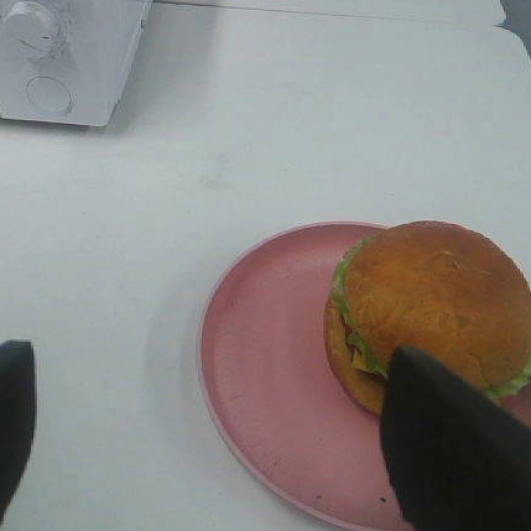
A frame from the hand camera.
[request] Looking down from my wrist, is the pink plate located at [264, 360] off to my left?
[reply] No.
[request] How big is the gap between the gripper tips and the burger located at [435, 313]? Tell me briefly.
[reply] Measured from the fingertips, the burger located at [435, 313] is 8 inches away.
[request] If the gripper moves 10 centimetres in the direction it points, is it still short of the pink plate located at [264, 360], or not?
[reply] Yes.
